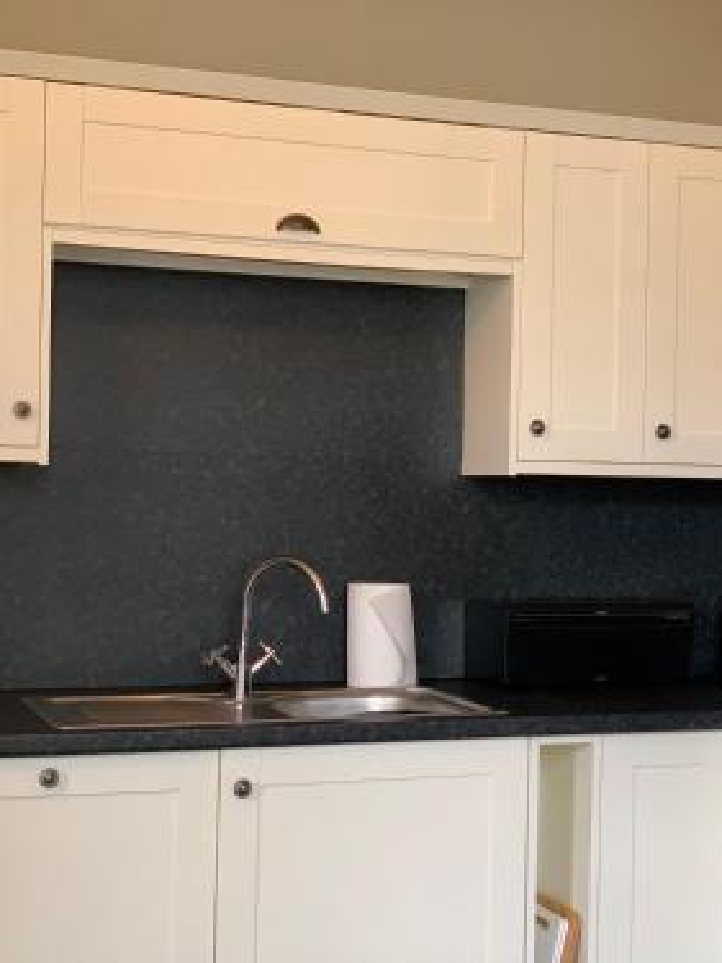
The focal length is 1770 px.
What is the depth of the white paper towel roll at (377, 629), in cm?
386.7
